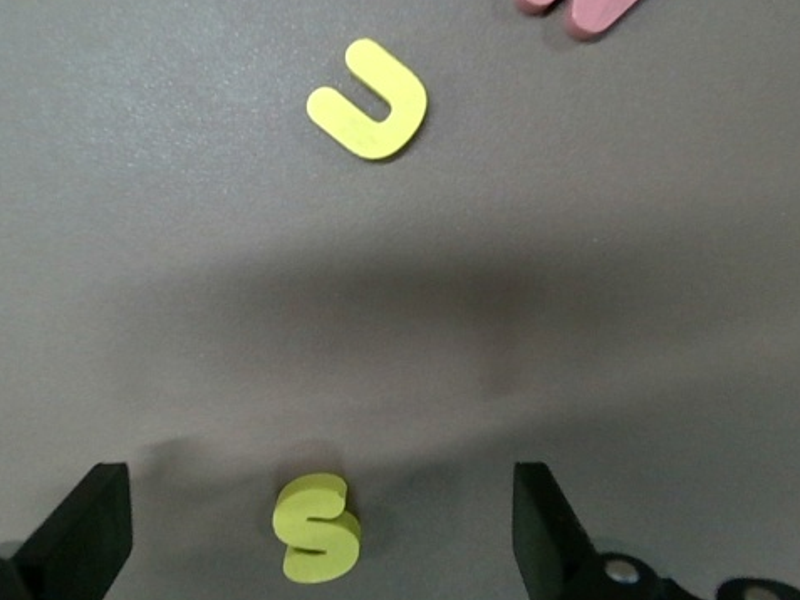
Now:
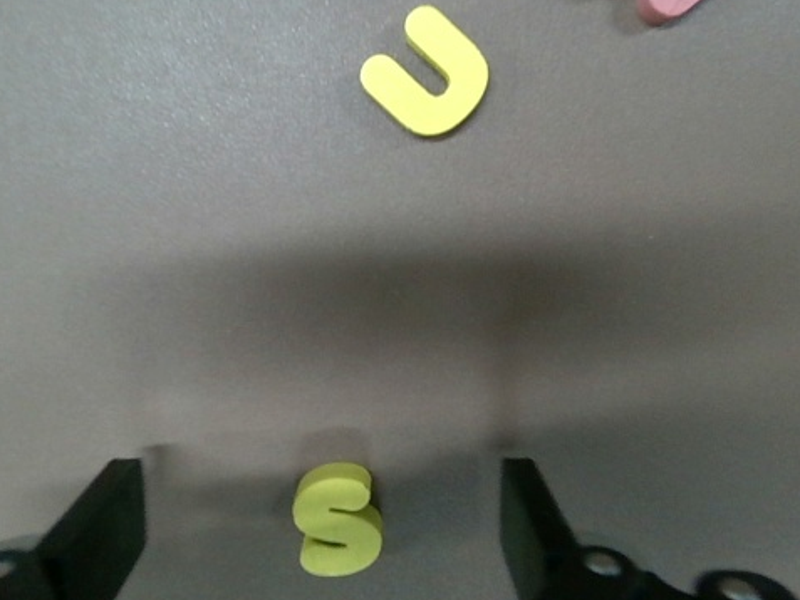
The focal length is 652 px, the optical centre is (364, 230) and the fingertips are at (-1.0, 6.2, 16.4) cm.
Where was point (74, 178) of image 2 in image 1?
[47, 220]
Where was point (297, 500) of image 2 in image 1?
[277, 510]
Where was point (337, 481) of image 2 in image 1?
[313, 491]
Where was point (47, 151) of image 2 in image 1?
[20, 197]
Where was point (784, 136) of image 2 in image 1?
[713, 137]
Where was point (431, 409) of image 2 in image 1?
[401, 417]
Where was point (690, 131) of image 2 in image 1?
[624, 138]
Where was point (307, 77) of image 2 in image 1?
[259, 112]
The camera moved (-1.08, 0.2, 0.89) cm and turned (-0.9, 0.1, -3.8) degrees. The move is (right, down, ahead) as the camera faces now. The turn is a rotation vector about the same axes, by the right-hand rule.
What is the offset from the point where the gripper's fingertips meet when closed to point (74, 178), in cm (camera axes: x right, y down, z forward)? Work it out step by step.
In image 1: (47, 220)
Lens distortion: small
With the camera's turn undone = (47, 220) rotated by (0.9, -0.1, 3.8) degrees = (47, 189)
Disparity in x = 47 - 74 = -27 px
Pixels from centre = 47 - 364 = -317 px
Depth = (focal length × move right - pixels from centre × move ahead) / disparity = (652 × (-1.08) - (-317) × 0.89) / (-27) = (-704.16 - (-282.13)) / (-27) = -422.03 / (-27) = 15.6 cm
Right of the camera = (x - centre x) × depth / focal length = (74 - 364) × 15.6 / 652 = -6.9 cm
Down from the camera = (y - centre y) × depth / focal length = (178 - 230) × 15.6 / 652 = -1.2 cm
Offset = (right, down, depth) - fingertips = (-6.9, -1.2, 15.6) - (-1.0, 6.2, 16.4) = (-5.9, -7.4, -0.8) cm
Would closing now pinch that exact spot? no
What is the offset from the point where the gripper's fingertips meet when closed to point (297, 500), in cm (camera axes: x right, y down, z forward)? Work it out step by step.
In image 1: (277, 510)
Lens distortion: small
With the camera's turn undone = (277, 510) rotated by (0.9, -0.1, 3.8) degrees = (258, 492)
Disparity in x = 258 - 297 = -39 px
Pixels from centre = 258 - 364 = -106 px
Depth = (focal length × move right - pixels from centre × move ahead) / disparity = (652 × (-1.08) - (-106) × 0.89) / (-39) = (-704.16 - (-94.34)) / (-39) = -609.82 / (-39) = 15.6 cm
Right of the camera = (x - centre x) × depth / focal length = (297 - 364) × 15.6 / 652 = -1.6 cm
Down from the camera = (y - centre y) × depth / focal length = (500 - 230) × 15.6 / 652 = 6.5 cm
Offset = (right, down, depth) - fingertips = (-1.6, 6.5, 15.6) - (-1.0, 6.2, 16.4) = (-0.6, 0.3, -0.8) cm
Would closing now pinch that exact spot? yes
